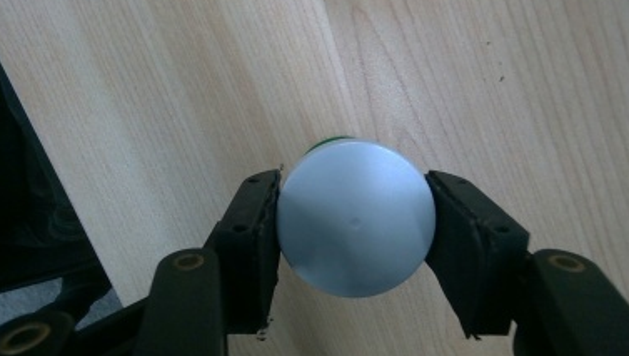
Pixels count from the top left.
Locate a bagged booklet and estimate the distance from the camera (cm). I can't spot any bagged booklet.
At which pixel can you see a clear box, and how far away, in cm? This image doesn't seem to have a clear box in it.
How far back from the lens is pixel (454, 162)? Pixel (454, 162) lies at roughly 14.1 cm from the camera.
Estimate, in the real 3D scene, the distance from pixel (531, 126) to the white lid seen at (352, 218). The segment joining pixel (531, 126) and the white lid seen at (352, 218) has a length of 9.7 cm.
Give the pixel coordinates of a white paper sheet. I'd need a view that shows the white paper sheet, and this one doesn't.
